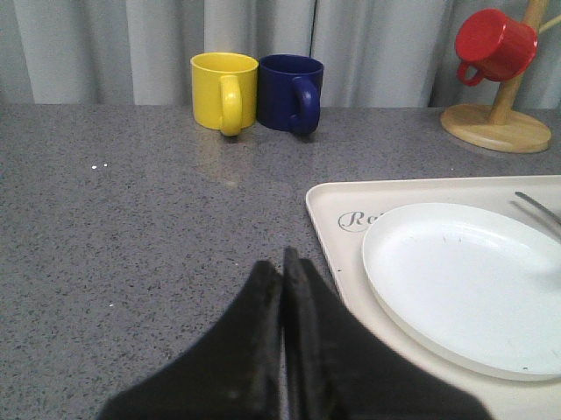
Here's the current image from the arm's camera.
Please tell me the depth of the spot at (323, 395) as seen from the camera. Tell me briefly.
66 millimeters, roughly.
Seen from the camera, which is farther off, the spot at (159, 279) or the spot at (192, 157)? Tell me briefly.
Farther: the spot at (192, 157)
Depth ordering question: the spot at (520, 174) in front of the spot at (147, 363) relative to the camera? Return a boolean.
false
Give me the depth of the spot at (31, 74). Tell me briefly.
Maybe 592 millimeters.
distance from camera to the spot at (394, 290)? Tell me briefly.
Approximately 340 millimeters.
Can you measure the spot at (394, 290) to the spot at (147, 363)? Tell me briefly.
Looks like 189 millimeters.
